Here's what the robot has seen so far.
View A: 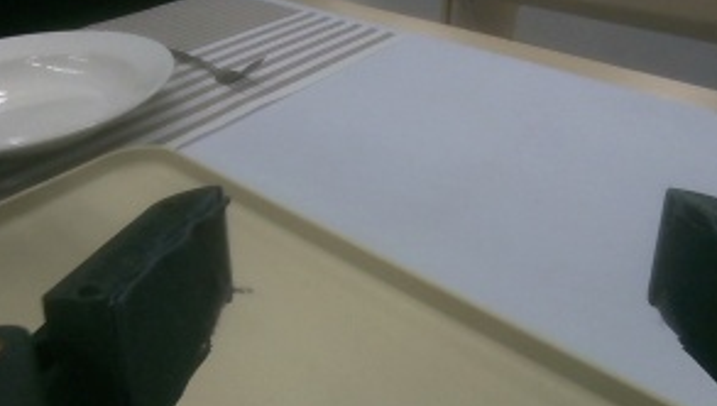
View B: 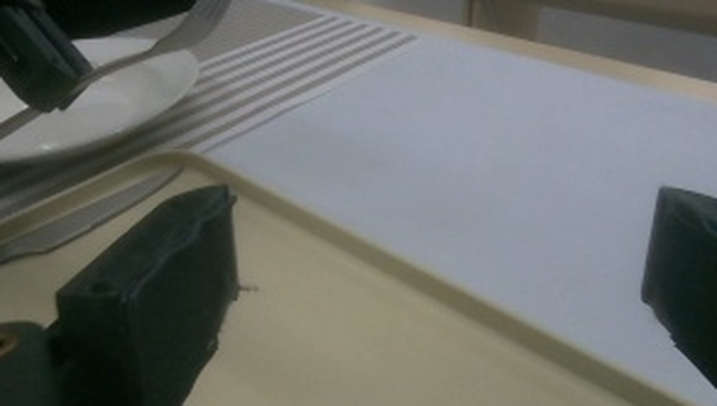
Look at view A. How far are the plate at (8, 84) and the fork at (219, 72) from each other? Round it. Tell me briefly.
Approximately 16cm.
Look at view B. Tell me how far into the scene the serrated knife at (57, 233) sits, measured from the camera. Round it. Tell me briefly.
It's 31cm away.
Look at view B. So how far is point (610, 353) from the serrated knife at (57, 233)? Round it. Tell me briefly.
Close to 30cm.
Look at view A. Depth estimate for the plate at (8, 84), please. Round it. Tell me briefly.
About 44cm.
